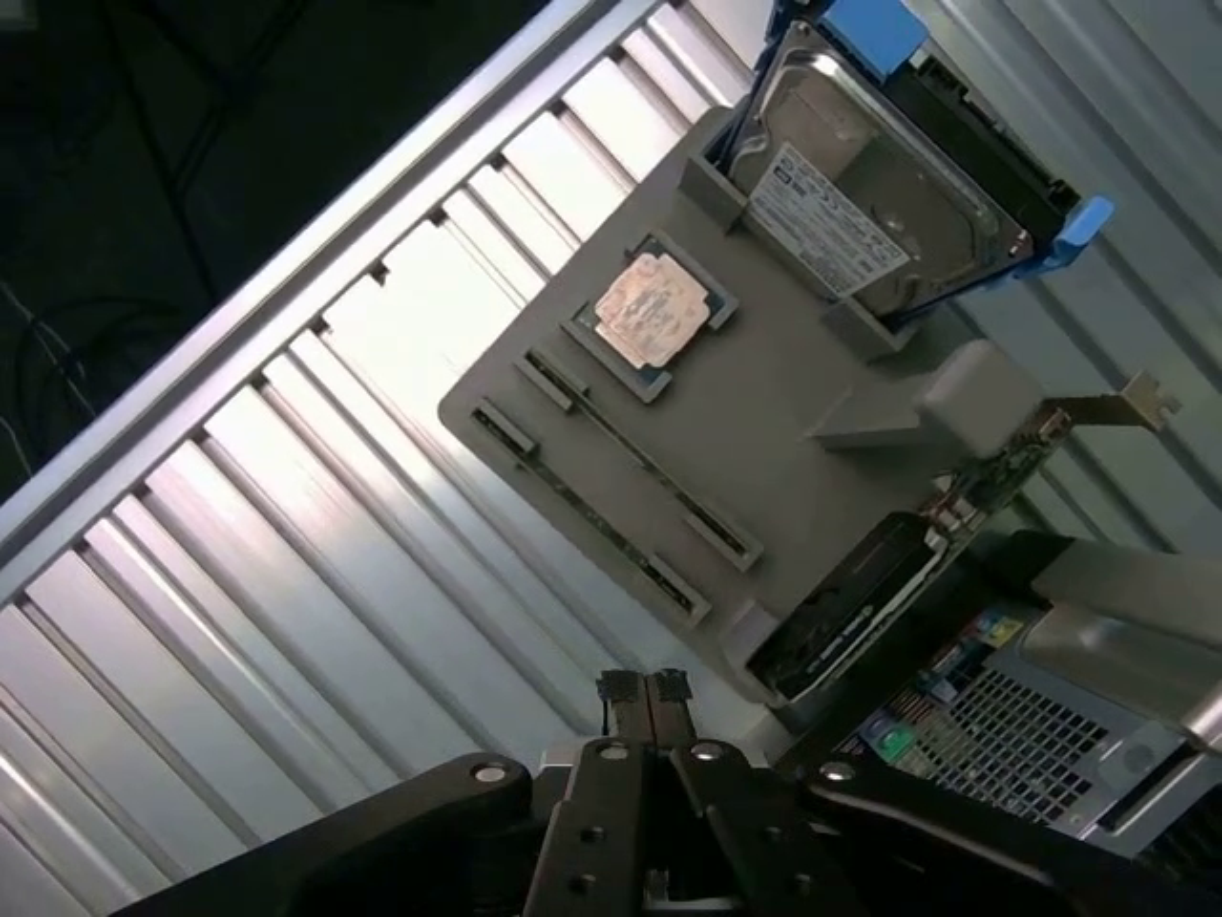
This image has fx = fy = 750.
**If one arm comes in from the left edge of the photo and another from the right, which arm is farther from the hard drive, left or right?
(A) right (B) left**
(B) left

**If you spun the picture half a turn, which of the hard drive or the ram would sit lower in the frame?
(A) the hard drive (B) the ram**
(A) the hard drive

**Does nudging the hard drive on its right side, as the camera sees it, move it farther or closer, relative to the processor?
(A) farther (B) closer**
(B) closer

